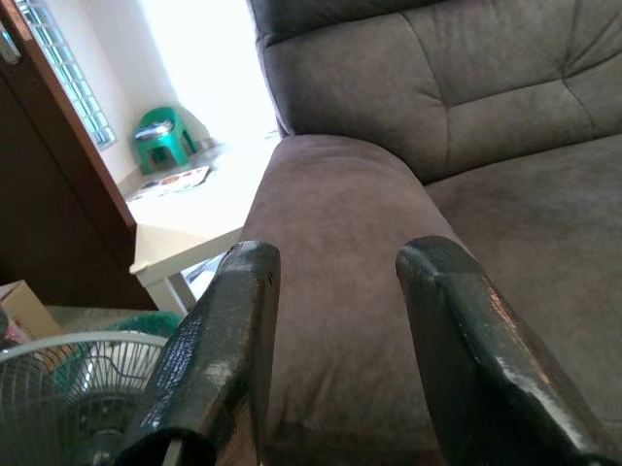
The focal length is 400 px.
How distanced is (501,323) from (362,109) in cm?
70.5

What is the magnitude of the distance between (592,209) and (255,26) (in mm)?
680

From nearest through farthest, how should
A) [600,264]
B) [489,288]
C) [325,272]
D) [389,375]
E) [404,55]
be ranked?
1. [489,288]
2. [389,375]
3. [325,272]
4. [600,264]
5. [404,55]

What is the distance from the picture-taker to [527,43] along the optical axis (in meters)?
0.717

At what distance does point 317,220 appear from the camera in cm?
41.9

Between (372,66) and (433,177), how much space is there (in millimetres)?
237

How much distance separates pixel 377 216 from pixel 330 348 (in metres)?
0.184

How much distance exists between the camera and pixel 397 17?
728 mm

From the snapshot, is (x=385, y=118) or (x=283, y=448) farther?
(x=385, y=118)

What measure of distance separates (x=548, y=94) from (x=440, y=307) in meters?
0.825

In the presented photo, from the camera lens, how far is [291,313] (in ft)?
1.019

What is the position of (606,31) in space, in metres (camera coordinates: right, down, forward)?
(0.544, -0.363, 0.729)

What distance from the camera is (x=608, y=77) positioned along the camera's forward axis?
0.741m

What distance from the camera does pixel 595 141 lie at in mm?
735

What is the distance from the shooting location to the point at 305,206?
45.8 centimetres

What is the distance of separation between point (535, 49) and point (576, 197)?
1.108 ft

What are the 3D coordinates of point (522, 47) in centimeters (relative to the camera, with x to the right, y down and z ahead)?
(38.3, -33.2, 71.7)

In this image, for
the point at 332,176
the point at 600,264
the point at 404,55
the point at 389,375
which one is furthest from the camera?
the point at 404,55

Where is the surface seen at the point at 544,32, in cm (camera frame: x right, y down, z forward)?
(42.4, -35.8, 71.8)

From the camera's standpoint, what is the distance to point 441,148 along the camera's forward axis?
0.740 meters

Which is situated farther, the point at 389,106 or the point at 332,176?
the point at 389,106

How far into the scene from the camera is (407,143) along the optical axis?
735 mm

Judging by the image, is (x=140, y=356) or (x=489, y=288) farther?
(x=140, y=356)
